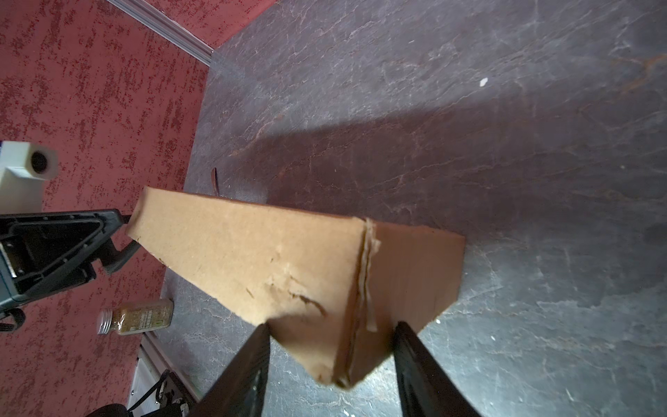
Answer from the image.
How far back from the lens is pixel <441, 149>? Roughly is fine. Reply in plain English.
=> From the lens, pixel <441, 149> is about 22 cm away.
i need the depth for pixel <390, 300>
Roughly is fine. Reply in plain English.
=> Along the camera's viewing axis, pixel <390, 300> is 9 cm out.
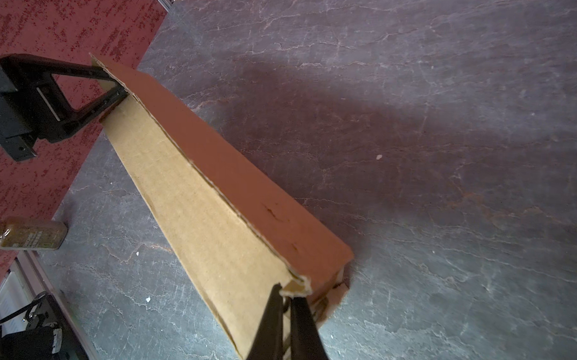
How far back from the lens is pixel <112, 107>? Roughly is fine. Reply in plain English.
=> From the lens, pixel <112, 107> is about 23 cm away.
i need the depth for pixel <254, 141>
Roughly is fine. Reply in plain English.
=> Along the camera's viewing axis, pixel <254, 141> is 35 cm out.
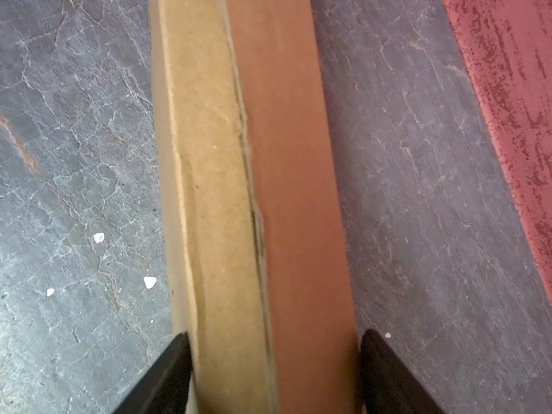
How far back from the lens is pixel <486, 317>? Roughly is fine. Reply in plain English.
=> From the lens, pixel <486, 317> is about 36 cm away.
i need the depth for pixel <436, 6>
Roughly is fine. Reply in plain English.
=> Along the camera's viewing axis, pixel <436, 6> is 38 cm out.
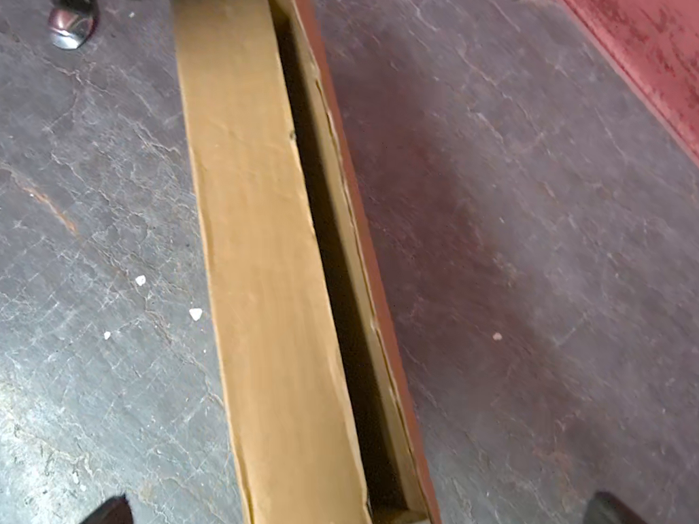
How far back from the lens is pixel <419, 482>? Roughly is fine. Reply in plain English.
=> From the lens, pixel <419, 482> is about 19 cm away.
i need the depth for pixel <600, 124>
Roughly is fine. Reply in plain English.
=> Along the camera's viewing axis, pixel <600, 124> is 46 cm out.
